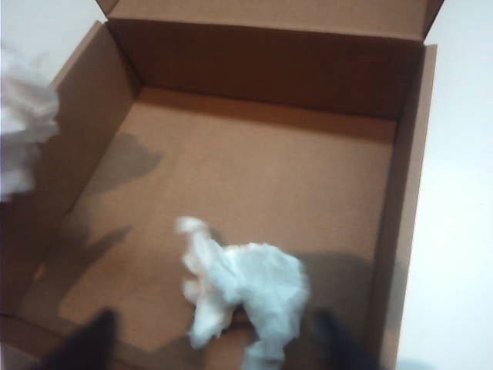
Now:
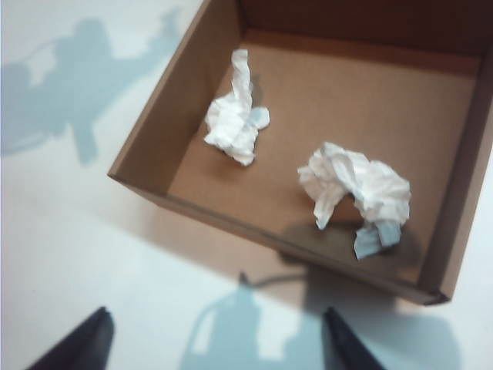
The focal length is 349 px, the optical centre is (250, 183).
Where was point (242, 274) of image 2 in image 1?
out of view
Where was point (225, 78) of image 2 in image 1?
[113, 143]
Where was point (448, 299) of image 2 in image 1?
out of view
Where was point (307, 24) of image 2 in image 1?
[206, 83]
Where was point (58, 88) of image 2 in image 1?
out of view
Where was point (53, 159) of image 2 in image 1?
out of view
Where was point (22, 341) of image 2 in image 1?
out of view
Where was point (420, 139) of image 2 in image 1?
[336, 218]
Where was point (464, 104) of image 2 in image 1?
[382, 175]
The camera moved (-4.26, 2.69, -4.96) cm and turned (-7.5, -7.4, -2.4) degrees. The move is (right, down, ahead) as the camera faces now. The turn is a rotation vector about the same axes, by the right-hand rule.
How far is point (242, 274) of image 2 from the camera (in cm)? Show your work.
Same point in image 1: out of view, so can't triangulate
Estimated depth ~ 24.5 cm
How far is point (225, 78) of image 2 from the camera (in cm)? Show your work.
Same point in image 1: (113, 143)
Lens distortion: small
Without the rotation = (113, 143) rotated by (7.5, 7.4, 2.4) degrees = (163, 94)
Disparity in x = 163 - 225 = -62 px
Pixels from centre = 163 - 250 = -87 px
Depth = (focal length * move right - pixels from centre * move ahead) / disparity = (349 * (-4.26) - (-87) * (-4.96)) / (-62) = (-1486.74 - 431.52) / (-62) = -1918.26 / (-62) = 30.9 cm
